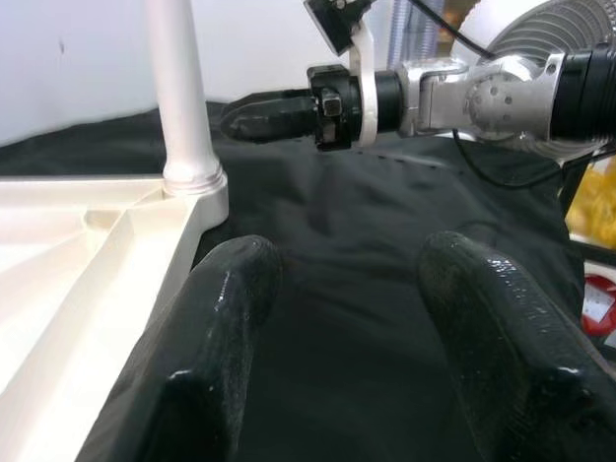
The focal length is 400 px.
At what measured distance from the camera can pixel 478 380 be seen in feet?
0.230

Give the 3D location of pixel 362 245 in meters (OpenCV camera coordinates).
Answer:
(0.048, 0.013, 0.356)

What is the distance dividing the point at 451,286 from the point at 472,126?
25.1 cm

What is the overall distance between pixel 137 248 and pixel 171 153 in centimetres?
8.7

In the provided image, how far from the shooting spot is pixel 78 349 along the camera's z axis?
23.6 centimetres

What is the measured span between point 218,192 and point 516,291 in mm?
322

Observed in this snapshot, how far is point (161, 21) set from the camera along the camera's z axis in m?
0.307

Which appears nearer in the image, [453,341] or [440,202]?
[453,341]

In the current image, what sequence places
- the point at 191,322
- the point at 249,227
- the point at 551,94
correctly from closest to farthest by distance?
the point at 191,322 < the point at 551,94 < the point at 249,227

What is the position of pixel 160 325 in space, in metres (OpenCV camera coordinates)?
(-0.023, 0.015, 0.064)

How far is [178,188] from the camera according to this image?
1.157 ft

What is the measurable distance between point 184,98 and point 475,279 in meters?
0.310

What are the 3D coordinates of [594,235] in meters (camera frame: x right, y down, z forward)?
(0.636, 0.011, 0.878)

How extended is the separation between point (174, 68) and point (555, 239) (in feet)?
1.226

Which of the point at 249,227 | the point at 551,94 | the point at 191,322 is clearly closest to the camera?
the point at 191,322

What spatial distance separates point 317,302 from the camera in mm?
296

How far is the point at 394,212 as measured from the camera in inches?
15.96

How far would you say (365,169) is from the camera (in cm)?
48.6

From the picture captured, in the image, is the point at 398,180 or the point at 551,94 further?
the point at 398,180

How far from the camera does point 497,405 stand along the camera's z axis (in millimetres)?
65

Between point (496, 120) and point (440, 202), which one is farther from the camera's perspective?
point (440, 202)

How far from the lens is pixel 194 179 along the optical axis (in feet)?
1.147

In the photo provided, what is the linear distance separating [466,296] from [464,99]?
0.839 ft
